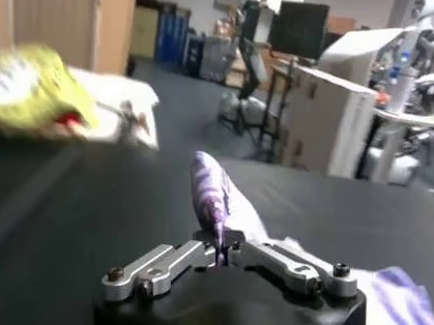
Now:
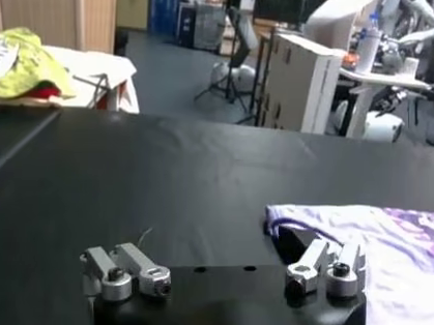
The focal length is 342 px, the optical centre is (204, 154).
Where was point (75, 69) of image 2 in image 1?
[96, 95]
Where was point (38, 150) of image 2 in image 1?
[62, 197]
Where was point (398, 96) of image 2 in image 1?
[418, 137]
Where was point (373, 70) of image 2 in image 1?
[405, 110]
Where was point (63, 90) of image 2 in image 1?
[87, 119]
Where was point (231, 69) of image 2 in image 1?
[241, 101]
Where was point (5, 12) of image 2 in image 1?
[18, 33]
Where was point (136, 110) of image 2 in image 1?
[153, 141]
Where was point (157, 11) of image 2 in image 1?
[165, 41]
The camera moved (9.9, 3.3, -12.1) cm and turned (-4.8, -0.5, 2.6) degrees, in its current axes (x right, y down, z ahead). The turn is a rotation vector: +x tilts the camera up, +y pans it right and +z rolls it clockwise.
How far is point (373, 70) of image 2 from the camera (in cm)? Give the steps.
In image 1: (405, 110)
Lens distortion: small
With the camera's turn undone = (405, 110) rotated by (4.8, 0.5, -2.6) degrees = (409, 71)
Shift in x = 409 - 373 = 36 px
Pixels from centre = 409 - 204 = 205 px
Depth = (focal length * move right - pixels from centre * move ahead) / shift = (342 * 9.9 - 205 * (-12.1)) / 36 = (3385.8 - (-2480.5)) / 36 = 5866.3 / 36 = 163.0 cm
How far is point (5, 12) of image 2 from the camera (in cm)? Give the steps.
In image 1: (18, 33)
Lens distortion: small
With the camera's turn undone = (18, 33) rotated by (4.8, 0.5, -2.6) degrees = (10, 9)
Shift in x = 10 - 5 = 5 px, too small to triangulate
Estimated depth ~ 211.1 cm
